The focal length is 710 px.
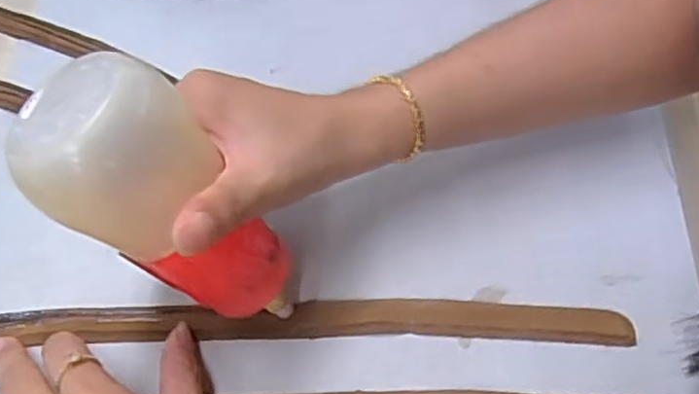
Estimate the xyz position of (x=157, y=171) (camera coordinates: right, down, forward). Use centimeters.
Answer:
(-7.1, -0.9, 26.0)

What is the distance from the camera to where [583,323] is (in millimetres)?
370

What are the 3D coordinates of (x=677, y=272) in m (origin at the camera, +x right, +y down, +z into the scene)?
(0.172, 0.040, 0.388)

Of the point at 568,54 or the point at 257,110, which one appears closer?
the point at 257,110

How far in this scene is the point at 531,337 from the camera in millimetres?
366

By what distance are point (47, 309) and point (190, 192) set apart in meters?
0.137

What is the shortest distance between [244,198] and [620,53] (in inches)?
8.08

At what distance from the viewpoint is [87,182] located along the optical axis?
25.2 centimetres

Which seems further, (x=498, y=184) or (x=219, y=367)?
(x=498, y=184)

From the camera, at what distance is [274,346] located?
35.6 cm

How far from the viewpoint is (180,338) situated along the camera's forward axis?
336 mm

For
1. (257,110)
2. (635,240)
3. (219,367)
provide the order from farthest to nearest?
(635,240)
(219,367)
(257,110)

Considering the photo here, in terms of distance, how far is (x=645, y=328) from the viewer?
14.52 inches

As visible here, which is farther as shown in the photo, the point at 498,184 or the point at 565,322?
the point at 498,184

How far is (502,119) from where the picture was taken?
37.0 cm

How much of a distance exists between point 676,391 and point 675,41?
0.564ft

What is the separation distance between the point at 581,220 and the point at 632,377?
0.088 metres

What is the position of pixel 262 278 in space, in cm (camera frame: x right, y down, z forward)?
(-3.8, 3.5, 30.9)

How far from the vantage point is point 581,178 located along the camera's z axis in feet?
1.362

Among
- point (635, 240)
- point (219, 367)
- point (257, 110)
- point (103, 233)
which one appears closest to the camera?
point (103, 233)

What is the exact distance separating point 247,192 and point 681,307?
0.237 meters

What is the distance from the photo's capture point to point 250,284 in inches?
12.07

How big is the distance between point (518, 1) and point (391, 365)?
275mm
